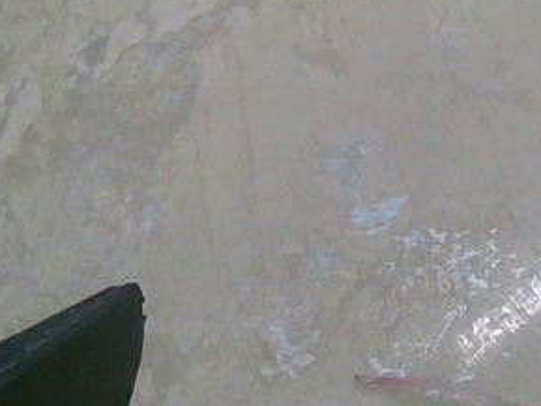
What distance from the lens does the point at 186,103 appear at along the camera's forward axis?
1.414 feet

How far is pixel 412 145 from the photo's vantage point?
38.8 centimetres

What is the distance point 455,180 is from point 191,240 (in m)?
0.14

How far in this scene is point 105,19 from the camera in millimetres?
464

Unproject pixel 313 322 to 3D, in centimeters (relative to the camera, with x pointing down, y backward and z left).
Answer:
(6.1, -37.3, -2.3)

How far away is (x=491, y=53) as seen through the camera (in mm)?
392

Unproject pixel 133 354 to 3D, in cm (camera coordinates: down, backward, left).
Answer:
(3.0, -15.0, 2.6)

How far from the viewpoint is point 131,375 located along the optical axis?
5.86 inches

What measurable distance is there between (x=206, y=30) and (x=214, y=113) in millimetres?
55

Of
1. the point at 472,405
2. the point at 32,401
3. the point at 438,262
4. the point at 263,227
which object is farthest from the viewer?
the point at 263,227

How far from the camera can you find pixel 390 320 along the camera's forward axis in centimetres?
36.3

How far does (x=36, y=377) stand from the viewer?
11.0 cm

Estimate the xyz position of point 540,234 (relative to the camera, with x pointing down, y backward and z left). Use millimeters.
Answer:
(16, -355, -136)

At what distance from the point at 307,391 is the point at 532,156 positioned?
167 millimetres

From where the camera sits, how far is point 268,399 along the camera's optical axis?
1.204 feet

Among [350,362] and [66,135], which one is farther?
[66,135]

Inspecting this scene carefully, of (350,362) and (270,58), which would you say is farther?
(270,58)

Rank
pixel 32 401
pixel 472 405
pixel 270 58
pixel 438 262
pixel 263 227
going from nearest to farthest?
pixel 32 401 → pixel 472 405 → pixel 438 262 → pixel 263 227 → pixel 270 58

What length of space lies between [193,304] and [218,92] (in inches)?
4.78

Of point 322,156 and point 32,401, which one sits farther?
point 322,156

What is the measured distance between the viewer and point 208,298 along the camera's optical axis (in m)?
0.39

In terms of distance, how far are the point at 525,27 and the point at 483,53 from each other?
2.8 centimetres

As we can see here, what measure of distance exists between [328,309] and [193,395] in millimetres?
79
